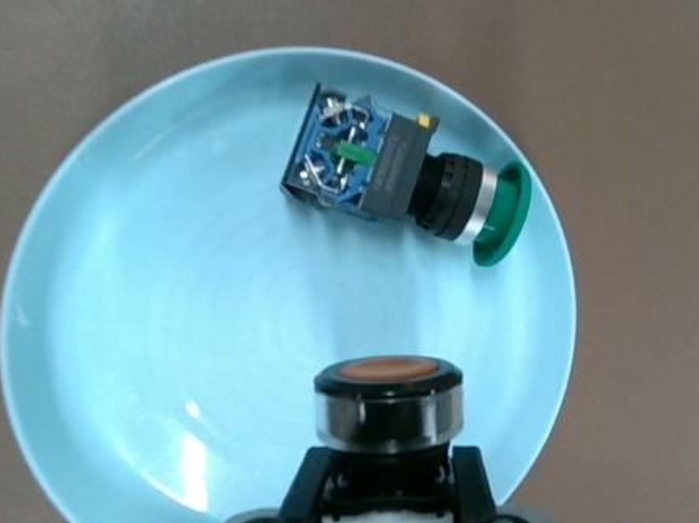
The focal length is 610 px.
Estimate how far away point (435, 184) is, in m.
0.202
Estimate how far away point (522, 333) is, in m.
0.236
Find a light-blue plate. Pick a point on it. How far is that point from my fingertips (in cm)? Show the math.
Where the fingertips would meet: pixel (396, 481), depth ~ 16.4 cm
Light-blue plate: pixel (179, 299), depth ~ 20.2 cm
Ahead = object depth - fingertip depth = 20.2 - 16.4 = 3.8 cm
Right of the fingertips ~ -7.4 cm
Down from the fingertips ~ -4.6 cm
Straight-line distance = sqrt(ahead**2 + right**2 + down**2) = sqrt(3.8**2 + (-7.4)**2 + (-4.6)**2) = 9.5 cm
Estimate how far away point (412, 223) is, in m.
0.223
